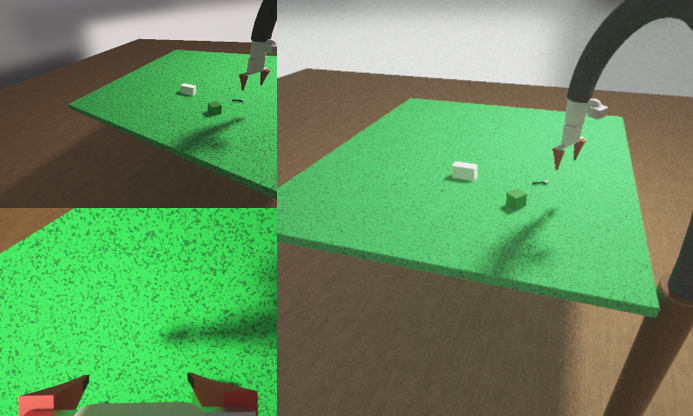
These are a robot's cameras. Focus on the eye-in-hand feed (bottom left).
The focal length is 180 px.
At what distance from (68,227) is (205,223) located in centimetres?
20.2

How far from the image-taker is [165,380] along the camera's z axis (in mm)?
269

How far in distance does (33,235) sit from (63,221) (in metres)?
0.05

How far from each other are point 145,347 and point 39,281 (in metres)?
0.18

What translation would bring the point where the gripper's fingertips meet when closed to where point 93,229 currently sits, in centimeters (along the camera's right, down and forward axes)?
(-6.6, -17.5, 11.2)

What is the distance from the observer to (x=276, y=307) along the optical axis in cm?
26.8

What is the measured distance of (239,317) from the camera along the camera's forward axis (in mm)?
268

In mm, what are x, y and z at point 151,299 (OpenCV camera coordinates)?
(20, -18, 264)

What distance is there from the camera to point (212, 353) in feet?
0.88

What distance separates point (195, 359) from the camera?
0.27 meters

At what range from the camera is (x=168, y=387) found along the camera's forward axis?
10.59 inches

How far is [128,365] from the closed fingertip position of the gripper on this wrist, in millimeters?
123

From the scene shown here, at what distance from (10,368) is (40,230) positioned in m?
0.21

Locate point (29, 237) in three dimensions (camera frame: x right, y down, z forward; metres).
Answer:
(-0.159, -0.110, 0.258)

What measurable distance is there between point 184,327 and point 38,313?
0.22m

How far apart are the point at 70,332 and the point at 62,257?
4.37 inches

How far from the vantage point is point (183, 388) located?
0.27 metres

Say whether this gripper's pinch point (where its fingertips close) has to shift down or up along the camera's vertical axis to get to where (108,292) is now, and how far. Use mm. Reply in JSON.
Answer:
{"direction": "up", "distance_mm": 83}

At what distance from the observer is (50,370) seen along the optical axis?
10.42 inches

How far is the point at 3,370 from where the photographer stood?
0.26 meters

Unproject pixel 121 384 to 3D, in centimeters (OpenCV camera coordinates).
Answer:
(-2.6, 11.0, 26.7)
